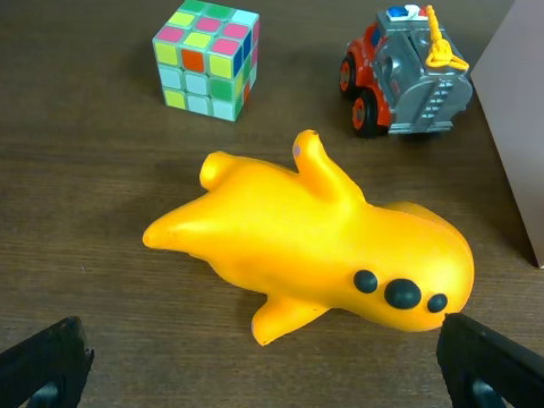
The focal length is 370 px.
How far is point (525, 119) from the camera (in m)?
0.24
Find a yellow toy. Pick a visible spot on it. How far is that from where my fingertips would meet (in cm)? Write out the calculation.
Where the fingertips would meet: at (264, 335), depth ≈ 9.5 cm
Yellow toy: at (285, 228), depth ≈ 15.6 cm
Ahead = object depth - fingertip depth = 15.6 - 9.5 = 6.1 cm
Right of the fingertips ≈ 0.8 cm
Down from the fingertips ≈ -2.4 cm
Straight-line distance = √(ahead² + right² + down²) = √(6.1² + 0.8² + (-2.4)²) = 6.6 cm
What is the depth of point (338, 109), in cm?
29.5
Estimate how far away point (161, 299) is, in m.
0.20
